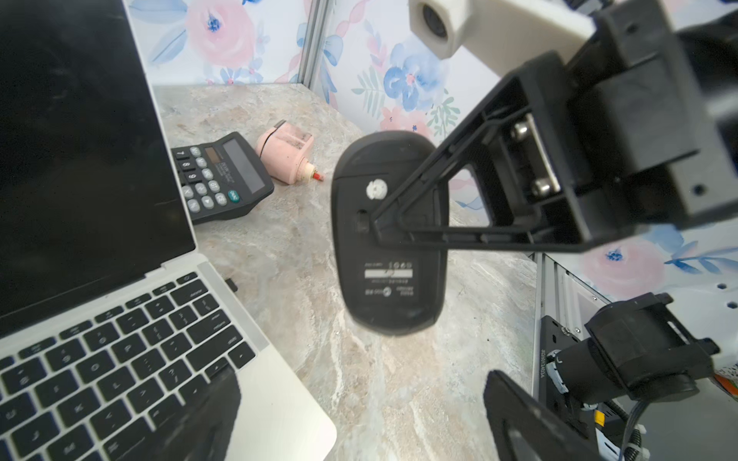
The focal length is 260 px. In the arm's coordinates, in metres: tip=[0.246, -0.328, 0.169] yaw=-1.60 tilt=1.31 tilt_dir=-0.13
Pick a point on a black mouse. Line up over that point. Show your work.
Black mouse: pixel (389, 280)
Going straight down, the gripper lands at: (290, 457)
Offset right in the image ≈ 0.011 m
Offset up in the image ≈ 0.043 m
Image right, in the arm's axes = (cos(yaw), sin(yaw)) = (cos(-1.60), sin(-1.60)) = (-0.029, -1.000)
Image up, in the arm's axes = (-sin(yaw), cos(yaw)) = (1.000, -0.029)
Move = offset right × image right + offset up × image up = 0.011 × (-0.029, -1.000) + 0.043 × (1.000, -0.029) = (0.043, -0.012) m
New position = tip + move = (0.246, -0.328) + (0.043, -0.012) = (0.289, -0.340) m
Length of the move = √(0.043² + (-0.012)²) = 0.045 m
Already lined up (within 0.02 m)? 0.045 ≥ 0.02, so no
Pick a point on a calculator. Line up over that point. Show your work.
Calculator: pixel (223, 180)
Going straight down, the gripper lands at: (290, 457)
Offset right in the image ≈ -0.138 m
Offset up in the image ≈ 0.242 m
Image right, in the arm's axes = (cos(yaw), sin(yaw)) = (cos(-1.60), sin(-1.60)) = (-0.029, -1.000)
Image up, in the arm's axes = (-sin(yaw), cos(yaw)) = (1.000, -0.029)
Move = offset right × image right + offset up × image up = -0.138 × (-0.029, -1.000) + 0.242 × (1.000, -0.029) = (0.246, 0.131) m
New position = tip + move = (0.246, -0.328) + (0.246, 0.131) = (0.492, -0.197) m
Length of the move = √(0.246² + 0.131²) = 0.279 m
Already lined up (within 0.02 m)? 0.279 ≥ 0.02, so no
